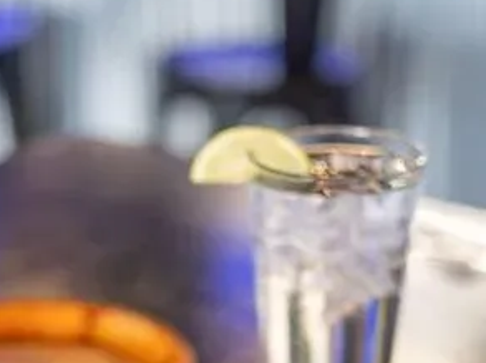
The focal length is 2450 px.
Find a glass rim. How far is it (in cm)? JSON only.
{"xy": [347, 136], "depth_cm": 121.9}
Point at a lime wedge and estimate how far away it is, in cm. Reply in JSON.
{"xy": [247, 156], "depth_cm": 115.3}
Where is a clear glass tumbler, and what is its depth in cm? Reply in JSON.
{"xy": [335, 279], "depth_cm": 117.1}
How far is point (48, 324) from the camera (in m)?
1.30
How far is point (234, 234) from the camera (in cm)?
149.5
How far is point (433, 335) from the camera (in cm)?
132.1
